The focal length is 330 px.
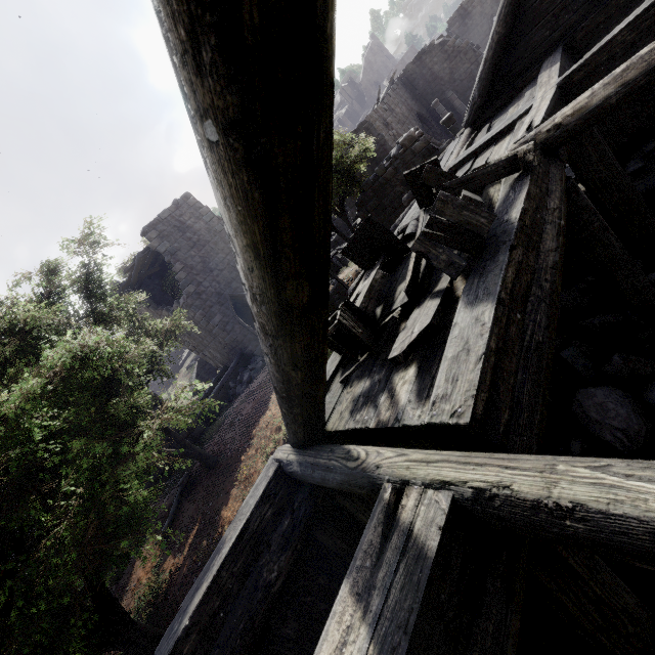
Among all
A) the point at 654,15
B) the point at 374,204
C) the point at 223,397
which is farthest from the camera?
the point at 223,397

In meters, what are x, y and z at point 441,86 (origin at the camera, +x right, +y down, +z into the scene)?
(9.62, -20.32, 27.61)

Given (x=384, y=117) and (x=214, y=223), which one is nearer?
(x=214, y=223)

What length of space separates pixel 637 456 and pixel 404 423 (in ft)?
13.8

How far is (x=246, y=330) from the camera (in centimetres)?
1908

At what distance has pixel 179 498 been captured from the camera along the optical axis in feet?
36.7

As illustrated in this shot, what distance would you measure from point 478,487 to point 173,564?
10.3 m

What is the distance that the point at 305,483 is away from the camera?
13.1 feet

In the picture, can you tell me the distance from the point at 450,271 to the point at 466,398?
5.00 feet

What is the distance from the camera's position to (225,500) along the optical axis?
9.55 m

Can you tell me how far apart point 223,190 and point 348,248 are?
5.28 meters

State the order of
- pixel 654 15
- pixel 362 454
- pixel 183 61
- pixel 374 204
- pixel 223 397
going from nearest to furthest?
pixel 183 61, pixel 362 454, pixel 654 15, pixel 374 204, pixel 223 397

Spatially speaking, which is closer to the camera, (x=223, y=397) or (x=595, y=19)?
(x=595, y=19)

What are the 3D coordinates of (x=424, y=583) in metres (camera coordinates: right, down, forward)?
(0.50, 1.32, 1.68)

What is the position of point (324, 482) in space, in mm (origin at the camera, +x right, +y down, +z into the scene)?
(-24, 1483, 3133)

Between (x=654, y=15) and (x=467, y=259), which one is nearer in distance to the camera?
(x=467, y=259)

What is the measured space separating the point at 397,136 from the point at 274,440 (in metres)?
24.1

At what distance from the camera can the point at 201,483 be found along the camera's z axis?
11125 millimetres

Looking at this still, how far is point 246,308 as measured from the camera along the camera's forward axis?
1012 inches

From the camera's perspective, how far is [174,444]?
15.3m

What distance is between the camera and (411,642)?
156cm

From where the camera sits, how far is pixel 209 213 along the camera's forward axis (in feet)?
66.0

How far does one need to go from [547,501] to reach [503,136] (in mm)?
7080
